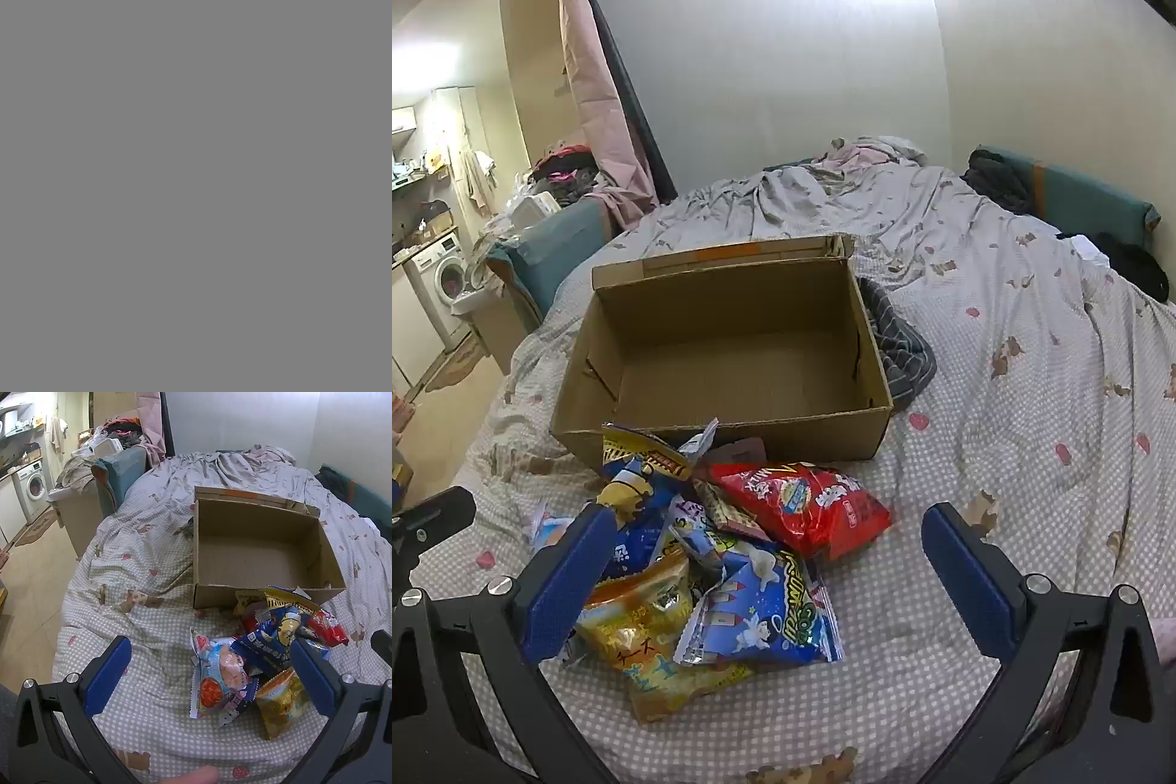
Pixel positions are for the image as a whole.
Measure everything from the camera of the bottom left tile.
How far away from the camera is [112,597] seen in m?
0.334

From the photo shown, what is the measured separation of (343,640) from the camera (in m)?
0.207

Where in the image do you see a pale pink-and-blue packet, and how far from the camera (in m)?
(223, 672), 0.191 m

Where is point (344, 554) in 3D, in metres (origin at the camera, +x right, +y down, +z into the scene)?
(0.459, -0.106, 0.435)

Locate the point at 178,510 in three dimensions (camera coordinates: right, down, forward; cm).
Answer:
(-5.5, -24.1, 54.0)

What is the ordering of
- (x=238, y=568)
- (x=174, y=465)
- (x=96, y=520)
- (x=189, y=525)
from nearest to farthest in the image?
(x=238, y=568)
(x=189, y=525)
(x=96, y=520)
(x=174, y=465)

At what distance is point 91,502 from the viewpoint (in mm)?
654

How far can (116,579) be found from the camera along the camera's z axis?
37.2 cm

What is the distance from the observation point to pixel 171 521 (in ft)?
1.654

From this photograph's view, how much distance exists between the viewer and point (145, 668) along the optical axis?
25.4 cm

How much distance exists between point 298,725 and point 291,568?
333 mm

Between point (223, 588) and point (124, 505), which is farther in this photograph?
point (124, 505)

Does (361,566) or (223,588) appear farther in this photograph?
(361,566)

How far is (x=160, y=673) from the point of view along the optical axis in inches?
9.88

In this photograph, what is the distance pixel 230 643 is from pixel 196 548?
0.469 ft

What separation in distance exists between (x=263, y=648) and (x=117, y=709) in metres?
0.197

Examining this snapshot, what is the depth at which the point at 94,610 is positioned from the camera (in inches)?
13.01

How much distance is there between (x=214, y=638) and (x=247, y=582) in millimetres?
142
